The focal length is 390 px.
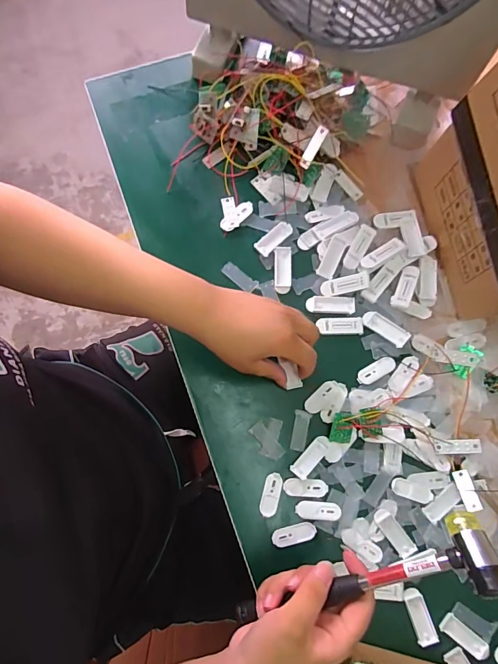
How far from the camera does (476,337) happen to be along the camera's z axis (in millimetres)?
517

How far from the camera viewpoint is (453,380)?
1.609ft

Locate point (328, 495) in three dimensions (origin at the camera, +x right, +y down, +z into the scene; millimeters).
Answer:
(88, 199, 437)

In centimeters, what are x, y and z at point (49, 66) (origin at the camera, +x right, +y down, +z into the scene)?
(-75.3, -92.3, 158.8)

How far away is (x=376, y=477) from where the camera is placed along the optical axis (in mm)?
448

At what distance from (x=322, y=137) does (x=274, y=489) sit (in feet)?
1.41

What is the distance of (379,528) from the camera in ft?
1.42

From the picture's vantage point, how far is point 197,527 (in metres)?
0.57

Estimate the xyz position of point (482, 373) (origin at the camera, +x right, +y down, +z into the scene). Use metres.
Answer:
(0.268, 0.064, 0.492)

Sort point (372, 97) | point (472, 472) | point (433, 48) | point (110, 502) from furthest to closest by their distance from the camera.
point (372, 97), point (433, 48), point (472, 472), point (110, 502)

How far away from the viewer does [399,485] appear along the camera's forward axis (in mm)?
444

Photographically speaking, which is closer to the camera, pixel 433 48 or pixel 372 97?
pixel 433 48

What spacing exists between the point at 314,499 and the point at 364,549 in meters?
0.08

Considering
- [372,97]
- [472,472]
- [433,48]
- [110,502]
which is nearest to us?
[110,502]

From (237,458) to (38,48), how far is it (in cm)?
179.9

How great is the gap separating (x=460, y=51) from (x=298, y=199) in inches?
8.57

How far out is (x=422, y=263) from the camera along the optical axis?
0.53m

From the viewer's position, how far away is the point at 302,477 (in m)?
0.44

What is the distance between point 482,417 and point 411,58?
42.6 centimetres

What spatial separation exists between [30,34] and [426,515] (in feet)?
6.50

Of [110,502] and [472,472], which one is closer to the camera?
[110,502]

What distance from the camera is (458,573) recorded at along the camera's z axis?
0.43m
